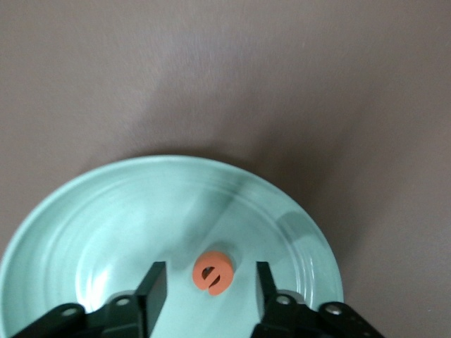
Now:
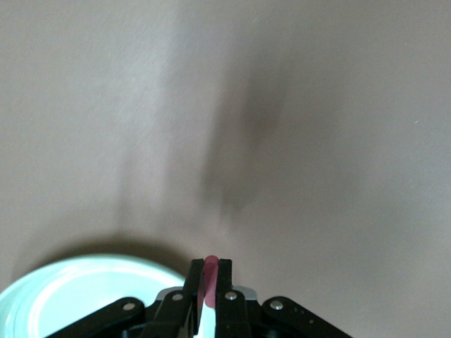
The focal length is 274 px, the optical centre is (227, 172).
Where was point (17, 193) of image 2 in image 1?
[148, 53]
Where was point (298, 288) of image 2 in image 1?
[426, 302]
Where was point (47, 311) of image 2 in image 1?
[111, 231]
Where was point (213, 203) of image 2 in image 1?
[378, 154]
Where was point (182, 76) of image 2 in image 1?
out of view
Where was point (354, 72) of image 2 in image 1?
out of view
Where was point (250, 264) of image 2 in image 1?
[384, 250]
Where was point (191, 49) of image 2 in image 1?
out of view
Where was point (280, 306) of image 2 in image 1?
on the gripper
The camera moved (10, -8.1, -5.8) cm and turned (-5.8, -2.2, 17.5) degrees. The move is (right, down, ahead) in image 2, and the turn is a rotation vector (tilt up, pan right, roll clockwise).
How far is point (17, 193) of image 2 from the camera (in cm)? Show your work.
In image 1: (148, 53)
Lens distortion: small
With the camera's turn undone = (148, 53) rotated by (5.8, 2.2, -17.5) degrees = (119, 50)
Parallax in y = 50 − 193 = -143 px
Pixels from centre = 50 − 172 = -122 px
Depth = (focal length × move down − pixels from centre × move ahead) / parallax = (274 × (-8.1) − (-122) × (-5.8)) / (-143) = (-2219.4 − 707.6) / (-143) = -2927 / (-143) = 20.5 cm
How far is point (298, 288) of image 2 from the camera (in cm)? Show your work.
In image 1: (426, 302)
Lens distortion: small
With the camera's turn undone = (426, 302) rotated by (5.8, 2.2, -17.5) degrees = (462, 207)
Parallax in x = 462 − 298 = 164 px
Pixels from centre = 462 − 227 = 235 px
Depth = (focal length × move right − pixels from centre × move ahead) / parallax = (274 × 10 − 235 × (-5.8)) / 164 = (2740 − (-1363)) / 164 = 4103 / 164 = 25.0 cm
